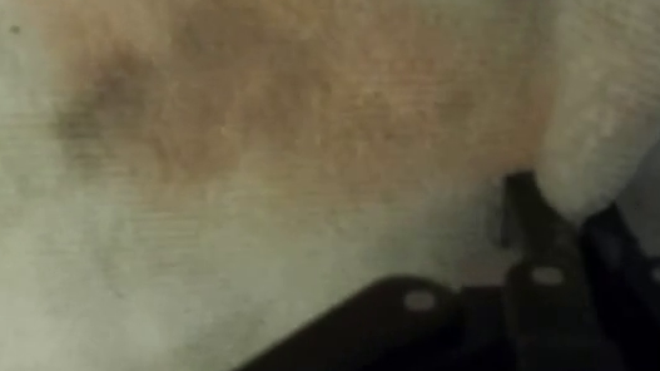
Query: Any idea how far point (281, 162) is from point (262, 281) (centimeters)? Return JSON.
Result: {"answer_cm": 2.5}
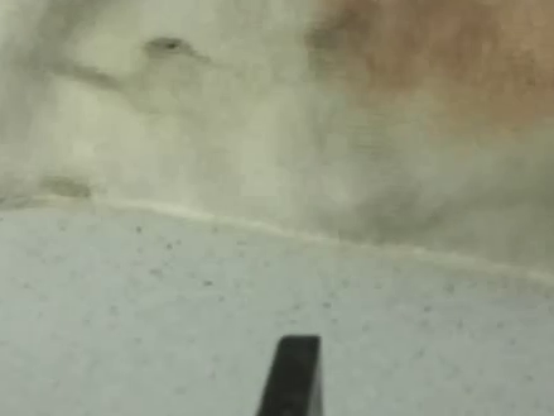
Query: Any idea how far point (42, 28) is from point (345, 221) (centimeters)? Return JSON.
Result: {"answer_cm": 10.4}
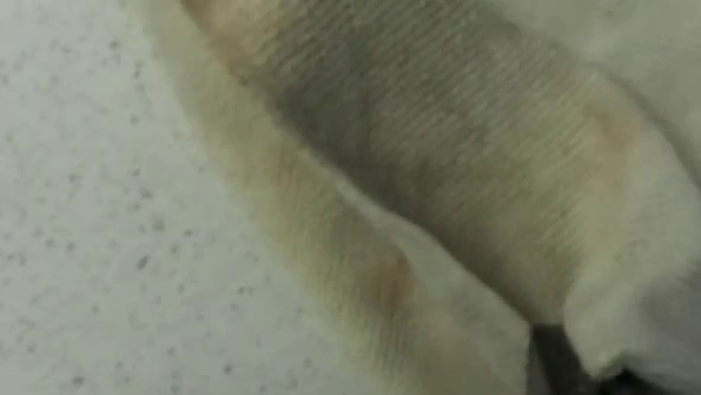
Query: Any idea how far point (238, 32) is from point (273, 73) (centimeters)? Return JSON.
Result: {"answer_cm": 1.1}
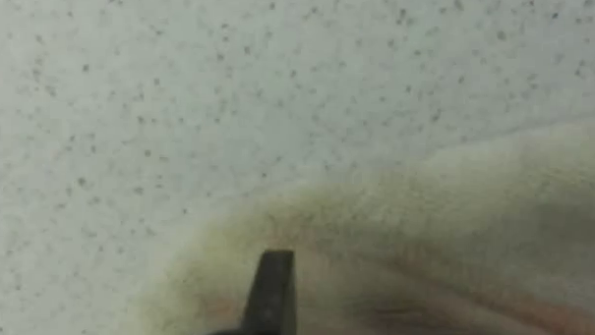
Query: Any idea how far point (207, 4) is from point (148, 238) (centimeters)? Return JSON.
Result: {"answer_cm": 7.6}
